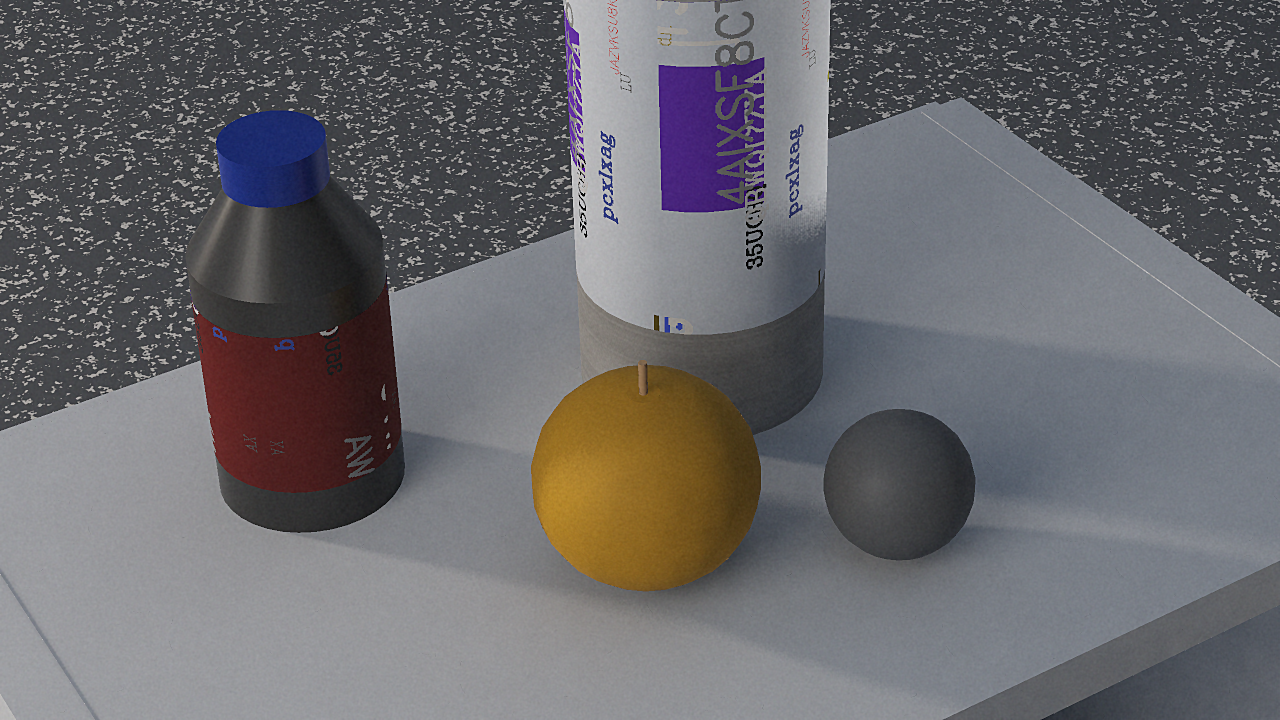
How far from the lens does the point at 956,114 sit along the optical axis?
957 mm

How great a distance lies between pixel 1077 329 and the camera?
0.848 meters

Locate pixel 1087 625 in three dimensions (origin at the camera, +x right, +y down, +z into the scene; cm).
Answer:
(12.4, 7.3, 73.4)

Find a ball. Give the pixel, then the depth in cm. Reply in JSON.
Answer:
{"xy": [899, 484], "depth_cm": 73.1}

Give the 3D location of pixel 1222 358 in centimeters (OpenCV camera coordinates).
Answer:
(18.3, 0.0, 83.3)

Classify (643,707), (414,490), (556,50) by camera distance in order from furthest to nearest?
(556,50), (414,490), (643,707)

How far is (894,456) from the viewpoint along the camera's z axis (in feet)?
2.404

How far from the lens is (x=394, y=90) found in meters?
2.213

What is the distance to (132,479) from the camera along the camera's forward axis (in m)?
0.798

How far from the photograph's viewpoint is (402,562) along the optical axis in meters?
0.763

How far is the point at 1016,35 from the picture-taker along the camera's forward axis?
226.2 centimetres

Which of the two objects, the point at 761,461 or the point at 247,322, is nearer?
the point at 247,322

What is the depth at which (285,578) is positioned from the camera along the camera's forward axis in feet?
2.489

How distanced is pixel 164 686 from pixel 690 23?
0.230 metres

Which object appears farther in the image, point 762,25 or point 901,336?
point 901,336

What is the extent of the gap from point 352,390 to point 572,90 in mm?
107

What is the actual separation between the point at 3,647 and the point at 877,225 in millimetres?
329

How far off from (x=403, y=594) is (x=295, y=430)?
0.056 meters
